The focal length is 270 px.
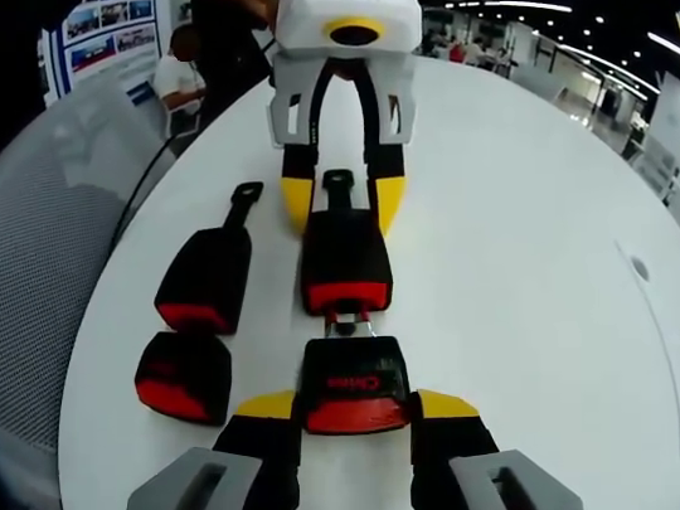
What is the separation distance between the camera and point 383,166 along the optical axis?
17.3 cm

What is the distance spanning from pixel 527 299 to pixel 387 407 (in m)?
0.140

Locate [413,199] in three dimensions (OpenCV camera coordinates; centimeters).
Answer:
(6.8, -5.2, 23.7)

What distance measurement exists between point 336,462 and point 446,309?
115mm

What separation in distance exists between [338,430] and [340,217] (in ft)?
0.425

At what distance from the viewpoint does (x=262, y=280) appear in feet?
0.589

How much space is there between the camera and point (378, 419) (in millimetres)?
98

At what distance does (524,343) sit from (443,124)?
14.37 inches

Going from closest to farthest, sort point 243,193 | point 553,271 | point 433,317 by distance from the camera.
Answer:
1. point 433,317
2. point 553,271
3. point 243,193

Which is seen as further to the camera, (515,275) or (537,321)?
(515,275)

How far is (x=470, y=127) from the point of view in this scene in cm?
38.0

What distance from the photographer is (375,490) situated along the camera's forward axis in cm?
9.3

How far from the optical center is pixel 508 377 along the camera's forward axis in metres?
0.128

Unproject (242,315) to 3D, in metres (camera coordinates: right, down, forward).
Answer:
(-0.063, 0.038, 0.161)

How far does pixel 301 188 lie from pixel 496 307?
0.157m

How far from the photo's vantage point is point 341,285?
0.467 feet

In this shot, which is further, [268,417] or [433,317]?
[433,317]

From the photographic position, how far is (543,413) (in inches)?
4.23

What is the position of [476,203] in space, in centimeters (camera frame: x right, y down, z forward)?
(13.4, -5.2, 23.6)

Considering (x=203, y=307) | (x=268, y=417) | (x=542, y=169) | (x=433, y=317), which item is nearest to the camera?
(x=268, y=417)

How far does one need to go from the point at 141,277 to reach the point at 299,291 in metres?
0.143

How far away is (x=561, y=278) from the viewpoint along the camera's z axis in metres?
0.174

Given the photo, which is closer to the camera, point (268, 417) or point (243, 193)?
point (268, 417)
